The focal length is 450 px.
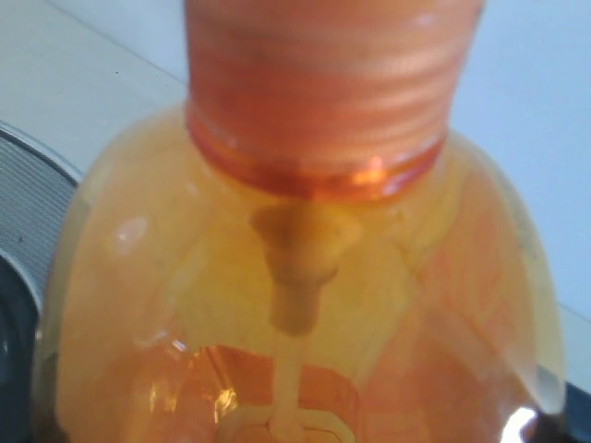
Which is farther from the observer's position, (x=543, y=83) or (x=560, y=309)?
(x=560, y=309)

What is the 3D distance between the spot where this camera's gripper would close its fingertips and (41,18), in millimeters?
425

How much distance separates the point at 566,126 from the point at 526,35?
0.249 ft

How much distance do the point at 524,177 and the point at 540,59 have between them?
0.321 ft

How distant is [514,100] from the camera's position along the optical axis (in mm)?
337

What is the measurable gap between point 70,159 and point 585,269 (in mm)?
428

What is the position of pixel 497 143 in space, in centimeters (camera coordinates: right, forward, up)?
(16.0, 36.1, 4.6)

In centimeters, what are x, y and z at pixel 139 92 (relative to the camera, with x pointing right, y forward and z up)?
(-13.6, 40.3, 9.6)

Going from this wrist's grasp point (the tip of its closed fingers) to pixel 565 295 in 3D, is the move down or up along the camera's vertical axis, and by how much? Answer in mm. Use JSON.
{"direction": "down", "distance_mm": 55}

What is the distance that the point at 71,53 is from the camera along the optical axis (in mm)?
400

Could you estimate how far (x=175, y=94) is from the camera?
1.390ft

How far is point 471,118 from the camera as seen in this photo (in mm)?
356

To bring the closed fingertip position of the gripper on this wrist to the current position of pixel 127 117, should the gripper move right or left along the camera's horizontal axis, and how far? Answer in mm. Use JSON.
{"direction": "left", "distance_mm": 135}

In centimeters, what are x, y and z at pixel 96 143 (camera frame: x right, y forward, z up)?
(-14.6, 33.9, 4.3)

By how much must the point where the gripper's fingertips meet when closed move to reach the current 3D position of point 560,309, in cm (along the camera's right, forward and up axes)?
(25.1, 31.1, -6.9)

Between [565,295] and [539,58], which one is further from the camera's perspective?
[565,295]

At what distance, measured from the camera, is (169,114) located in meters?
0.397

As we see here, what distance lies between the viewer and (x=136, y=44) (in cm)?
43.3

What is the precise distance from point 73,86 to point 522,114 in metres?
0.351

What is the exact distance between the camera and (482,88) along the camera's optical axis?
0.338 m

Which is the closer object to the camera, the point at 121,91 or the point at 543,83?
the point at 543,83

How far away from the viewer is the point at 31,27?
0.403m

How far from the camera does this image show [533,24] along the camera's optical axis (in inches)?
11.94

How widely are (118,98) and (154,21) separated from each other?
8.1 centimetres

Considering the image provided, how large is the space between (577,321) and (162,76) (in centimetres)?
45.4
